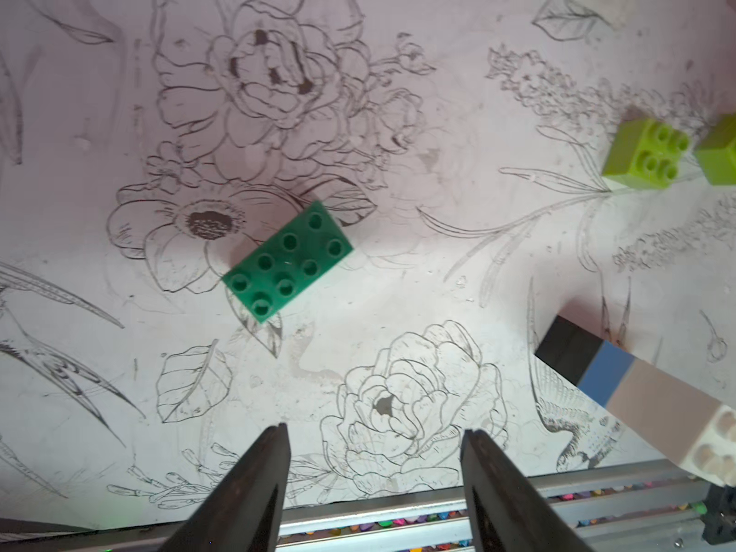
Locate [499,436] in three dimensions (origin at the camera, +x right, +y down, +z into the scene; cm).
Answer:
(10.0, 11.4, 23.3)

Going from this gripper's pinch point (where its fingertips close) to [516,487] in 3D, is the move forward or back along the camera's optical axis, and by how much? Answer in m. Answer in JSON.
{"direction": "back", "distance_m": 0.029}

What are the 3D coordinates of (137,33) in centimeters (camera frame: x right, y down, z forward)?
(-10.7, -10.6, 14.7)

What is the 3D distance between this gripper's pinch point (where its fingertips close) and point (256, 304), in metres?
0.10

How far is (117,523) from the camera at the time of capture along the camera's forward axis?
8.06 inches

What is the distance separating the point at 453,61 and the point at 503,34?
3.2 centimetres

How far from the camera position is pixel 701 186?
207 millimetres

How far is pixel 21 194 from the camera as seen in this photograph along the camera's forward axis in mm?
156

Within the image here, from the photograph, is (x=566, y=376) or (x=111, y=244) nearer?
(x=111, y=244)

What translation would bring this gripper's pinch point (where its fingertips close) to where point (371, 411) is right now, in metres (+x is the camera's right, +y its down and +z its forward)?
(-0.001, 0.037, 0.116)

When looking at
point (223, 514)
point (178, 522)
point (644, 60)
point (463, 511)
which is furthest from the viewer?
point (463, 511)

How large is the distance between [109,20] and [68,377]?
0.572 feet

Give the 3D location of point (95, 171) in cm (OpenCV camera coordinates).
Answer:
(-13.5, -4.9, 15.8)

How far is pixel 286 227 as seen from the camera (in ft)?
0.51

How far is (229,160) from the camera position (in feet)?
0.54

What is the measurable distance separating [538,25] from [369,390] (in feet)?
0.75

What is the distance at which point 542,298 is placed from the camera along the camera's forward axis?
0.21 metres

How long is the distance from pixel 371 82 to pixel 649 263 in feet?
0.74

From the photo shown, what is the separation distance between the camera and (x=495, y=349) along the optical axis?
0.702 ft

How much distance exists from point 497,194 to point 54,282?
25.0cm

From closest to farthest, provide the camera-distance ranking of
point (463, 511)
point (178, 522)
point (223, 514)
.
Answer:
point (223, 514), point (178, 522), point (463, 511)

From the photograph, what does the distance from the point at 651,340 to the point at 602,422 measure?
0.07 meters

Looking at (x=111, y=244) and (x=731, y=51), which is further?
(x=731, y=51)

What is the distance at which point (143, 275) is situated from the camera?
0.565 feet

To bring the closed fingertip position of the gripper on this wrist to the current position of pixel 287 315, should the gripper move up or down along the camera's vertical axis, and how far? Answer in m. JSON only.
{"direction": "up", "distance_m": 0.027}

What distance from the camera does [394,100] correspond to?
0.552ft

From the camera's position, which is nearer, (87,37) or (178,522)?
(87,37)
